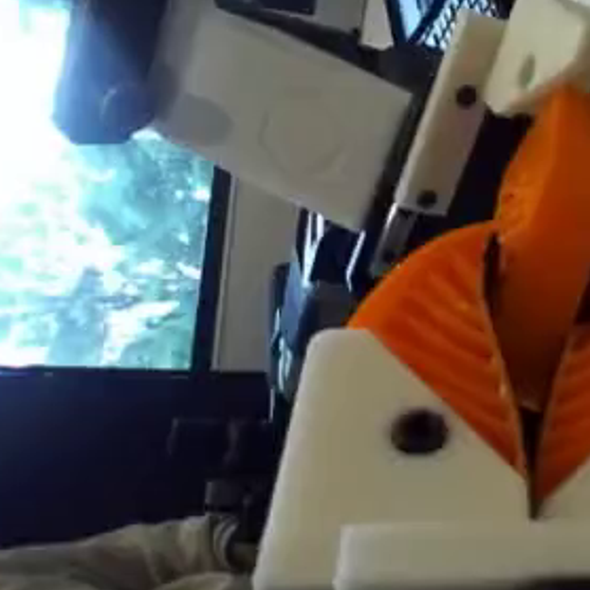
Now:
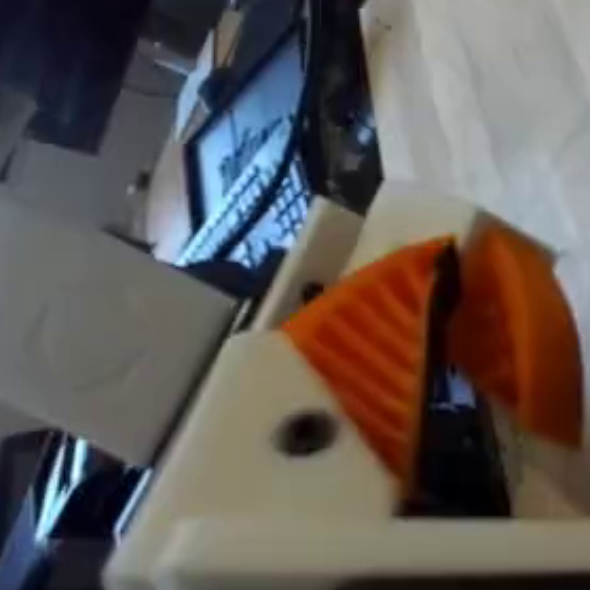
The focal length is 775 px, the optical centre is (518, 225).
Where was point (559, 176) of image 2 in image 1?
out of view
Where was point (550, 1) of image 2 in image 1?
out of view
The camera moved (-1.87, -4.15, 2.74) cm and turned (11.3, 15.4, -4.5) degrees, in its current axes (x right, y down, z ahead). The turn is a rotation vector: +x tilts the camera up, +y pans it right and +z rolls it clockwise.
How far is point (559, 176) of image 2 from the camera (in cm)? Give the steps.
Same point in image 1: out of view, so can't triangulate
Estimated depth ≈ 44.9 cm
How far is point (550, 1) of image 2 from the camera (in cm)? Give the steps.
Same point in image 1: out of view, so can't triangulate
Estimated depth ≈ 50.8 cm
